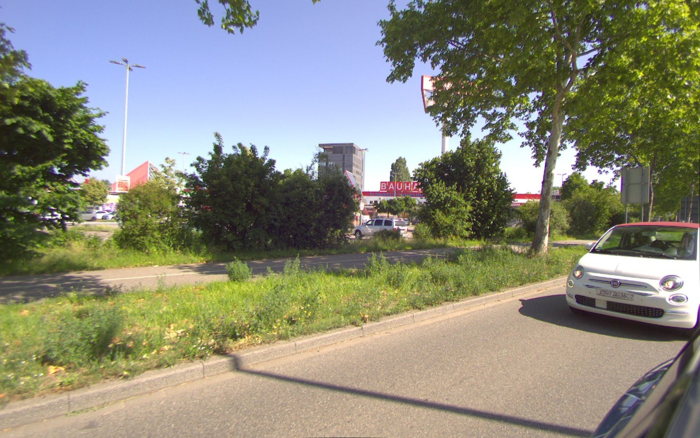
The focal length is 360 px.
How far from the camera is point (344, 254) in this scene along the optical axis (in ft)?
45.9

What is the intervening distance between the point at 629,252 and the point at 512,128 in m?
12.9

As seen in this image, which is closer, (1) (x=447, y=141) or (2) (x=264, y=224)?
(2) (x=264, y=224)

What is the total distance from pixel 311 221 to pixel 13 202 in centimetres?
887

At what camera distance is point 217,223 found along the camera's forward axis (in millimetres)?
12847

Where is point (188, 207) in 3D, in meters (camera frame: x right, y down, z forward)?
(-5.69, -0.27, 13.15)

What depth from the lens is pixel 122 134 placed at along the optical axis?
27.3 metres

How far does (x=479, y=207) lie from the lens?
22365 millimetres

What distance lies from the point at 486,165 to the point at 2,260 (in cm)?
2215

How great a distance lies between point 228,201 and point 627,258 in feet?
36.7

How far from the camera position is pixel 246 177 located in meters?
13.4

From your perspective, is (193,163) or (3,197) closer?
(3,197)

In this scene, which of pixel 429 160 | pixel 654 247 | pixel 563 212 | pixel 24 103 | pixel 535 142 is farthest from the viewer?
pixel 563 212

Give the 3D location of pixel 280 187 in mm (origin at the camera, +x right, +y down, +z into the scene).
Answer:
(-2415, -966, 13532)

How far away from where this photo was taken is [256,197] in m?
13.0

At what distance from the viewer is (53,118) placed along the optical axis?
9.18m

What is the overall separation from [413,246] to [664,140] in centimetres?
1645

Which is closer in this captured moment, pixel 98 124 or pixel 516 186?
pixel 98 124

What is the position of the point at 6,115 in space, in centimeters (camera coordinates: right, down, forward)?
(-754, -213, 806)

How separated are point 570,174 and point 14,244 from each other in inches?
2656

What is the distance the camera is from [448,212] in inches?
840

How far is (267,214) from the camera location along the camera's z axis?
527 inches

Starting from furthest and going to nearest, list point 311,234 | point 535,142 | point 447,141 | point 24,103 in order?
point 447,141
point 535,142
point 311,234
point 24,103
